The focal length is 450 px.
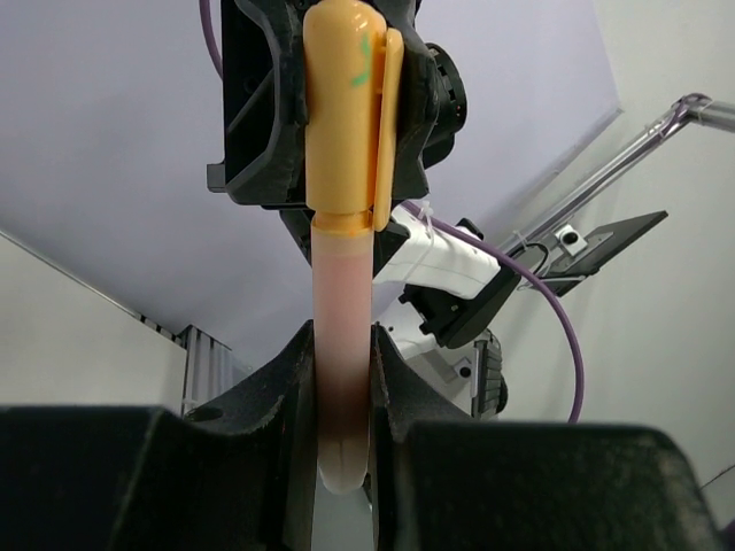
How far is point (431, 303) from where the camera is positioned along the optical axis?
1.697 ft

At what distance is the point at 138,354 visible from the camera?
2.056 ft

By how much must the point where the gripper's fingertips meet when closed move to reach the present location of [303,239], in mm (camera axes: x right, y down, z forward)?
(-38, -45, 167)

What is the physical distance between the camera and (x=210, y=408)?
0.078 m

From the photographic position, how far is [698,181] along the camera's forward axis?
3.435 feet

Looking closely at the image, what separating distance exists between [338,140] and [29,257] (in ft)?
2.146

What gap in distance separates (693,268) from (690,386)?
52.7 cm

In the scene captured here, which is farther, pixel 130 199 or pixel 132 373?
pixel 130 199

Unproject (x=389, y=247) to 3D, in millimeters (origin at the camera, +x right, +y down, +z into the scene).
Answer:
(17, -22, 318)

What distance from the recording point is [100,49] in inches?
21.47

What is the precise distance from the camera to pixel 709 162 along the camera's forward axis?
3.367 feet

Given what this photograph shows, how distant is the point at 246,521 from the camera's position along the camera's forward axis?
59 millimetres

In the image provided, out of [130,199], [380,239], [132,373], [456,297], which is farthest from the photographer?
[130,199]

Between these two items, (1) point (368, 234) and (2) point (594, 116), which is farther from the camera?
(2) point (594, 116)

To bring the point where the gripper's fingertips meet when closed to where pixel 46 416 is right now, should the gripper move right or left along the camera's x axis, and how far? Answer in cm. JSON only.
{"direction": "left", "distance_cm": 1.9}

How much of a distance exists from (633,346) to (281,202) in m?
1.403

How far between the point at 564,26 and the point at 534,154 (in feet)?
0.687

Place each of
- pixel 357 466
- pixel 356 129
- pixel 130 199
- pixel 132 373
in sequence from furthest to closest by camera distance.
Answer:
pixel 130 199, pixel 132 373, pixel 357 466, pixel 356 129

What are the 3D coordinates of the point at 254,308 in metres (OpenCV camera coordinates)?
(-0.198, 0.053, 0.797)

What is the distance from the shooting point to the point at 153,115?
597 millimetres

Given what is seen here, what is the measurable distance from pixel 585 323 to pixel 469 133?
683mm

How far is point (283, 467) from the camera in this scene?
6.8 cm

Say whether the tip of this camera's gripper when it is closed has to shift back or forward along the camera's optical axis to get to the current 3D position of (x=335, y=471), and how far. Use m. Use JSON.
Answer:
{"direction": "back", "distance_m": 0.028}

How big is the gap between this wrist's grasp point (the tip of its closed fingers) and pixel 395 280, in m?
0.229

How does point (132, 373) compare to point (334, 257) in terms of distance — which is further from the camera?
point (132, 373)

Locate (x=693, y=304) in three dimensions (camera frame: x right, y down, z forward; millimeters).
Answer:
(933, 75, 1268)

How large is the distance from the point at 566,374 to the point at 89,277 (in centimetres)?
121.1
